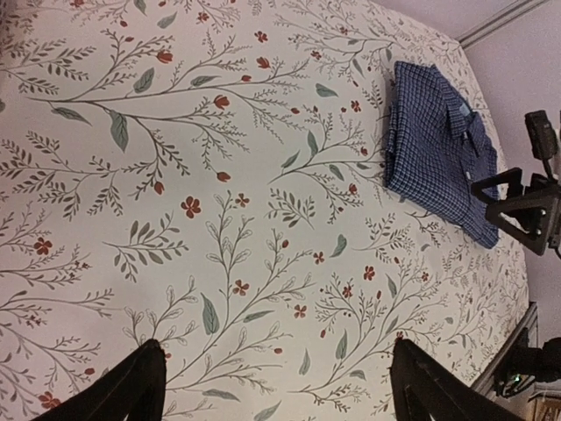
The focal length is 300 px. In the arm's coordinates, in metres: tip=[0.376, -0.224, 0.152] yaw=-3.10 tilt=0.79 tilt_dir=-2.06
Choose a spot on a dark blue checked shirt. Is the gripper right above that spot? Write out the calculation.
Dark blue checked shirt: at (441, 151)
Spot straight below the gripper: (194, 306)
Error right in the image ≈ 0.326 m
Error up in the image ≈ 0.190 m
Image right, in the arm's axes = (cos(yaw), sin(yaw)) = (cos(-3.10), sin(-3.10)) = (-0.999, -0.042)
Image up, in the arm's axes = (-sin(yaw), cos(yaw)) = (0.042, -0.999)
Move = error right × image right + error up × image up = 0.326 × (-0.999, -0.042) + 0.190 × (0.042, -0.999) = (-0.318, -0.204) m
New position = tip + move = (0.376, -0.224) + (-0.318, -0.204) = (0.058, -0.428) m
Length of the move = √((-0.318)² + (-0.204)²) = 0.378 m
Lined up (within 0.02 m)? 0.378 ≥ 0.02, so no
